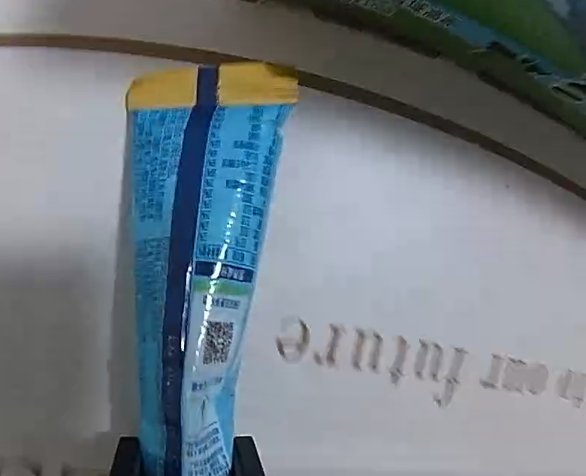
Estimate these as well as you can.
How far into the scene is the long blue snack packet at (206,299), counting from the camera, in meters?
0.097
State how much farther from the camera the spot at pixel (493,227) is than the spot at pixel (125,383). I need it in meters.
0.034
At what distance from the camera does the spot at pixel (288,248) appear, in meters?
0.123
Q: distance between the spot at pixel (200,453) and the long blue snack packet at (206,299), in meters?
0.035
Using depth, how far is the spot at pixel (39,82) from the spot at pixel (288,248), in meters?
0.082
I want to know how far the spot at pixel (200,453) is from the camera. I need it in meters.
0.093
